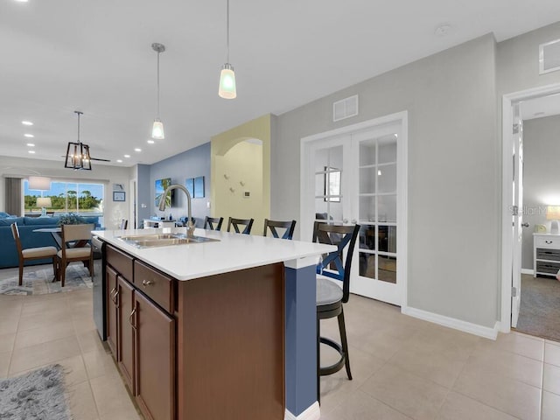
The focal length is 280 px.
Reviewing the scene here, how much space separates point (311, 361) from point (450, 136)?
91.0 inches

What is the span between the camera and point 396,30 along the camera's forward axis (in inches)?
92.4

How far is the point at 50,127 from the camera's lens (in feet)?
16.8

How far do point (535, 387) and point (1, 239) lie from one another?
22.2ft

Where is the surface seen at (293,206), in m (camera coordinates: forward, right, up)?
(4.07, 0.20, 0.06)

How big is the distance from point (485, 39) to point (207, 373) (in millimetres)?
3163

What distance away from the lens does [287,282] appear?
1354 millimetres

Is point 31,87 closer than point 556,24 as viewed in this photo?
No

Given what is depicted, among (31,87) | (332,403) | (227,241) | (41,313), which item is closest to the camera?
(332,403)

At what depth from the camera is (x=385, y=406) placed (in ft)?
5.01

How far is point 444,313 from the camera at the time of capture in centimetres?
259

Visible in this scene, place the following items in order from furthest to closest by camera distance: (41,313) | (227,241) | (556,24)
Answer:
1. (41,313)
2. (556,24)
3. (227,241)

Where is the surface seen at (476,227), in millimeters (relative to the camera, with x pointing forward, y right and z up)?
(2404, 1692, -147)

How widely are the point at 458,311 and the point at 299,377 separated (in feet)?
6.26

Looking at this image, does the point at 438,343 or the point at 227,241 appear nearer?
the point at 227,241

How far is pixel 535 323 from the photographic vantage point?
2574mm

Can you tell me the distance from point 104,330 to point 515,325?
3473 millimetres

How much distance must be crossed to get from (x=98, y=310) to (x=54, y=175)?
888 cm

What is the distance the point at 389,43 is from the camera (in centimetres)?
253

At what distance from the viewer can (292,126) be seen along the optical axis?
4137 mm

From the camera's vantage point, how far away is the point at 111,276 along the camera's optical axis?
1860 millimetres

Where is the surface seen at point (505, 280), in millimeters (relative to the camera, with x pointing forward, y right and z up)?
(2395, 1933, -604)
